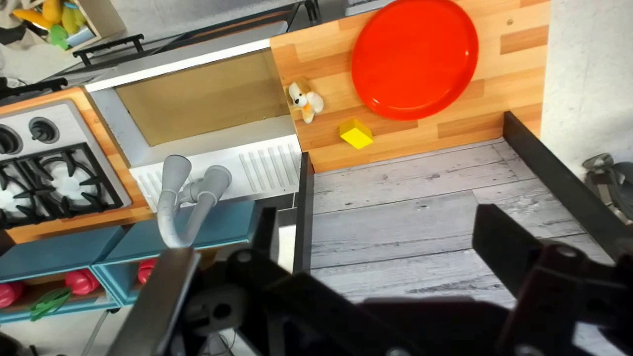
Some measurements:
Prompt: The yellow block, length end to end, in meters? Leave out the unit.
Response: 0.056

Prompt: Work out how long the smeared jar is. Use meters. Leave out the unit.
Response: Smeared jar not found.

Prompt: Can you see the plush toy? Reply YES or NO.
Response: YES.

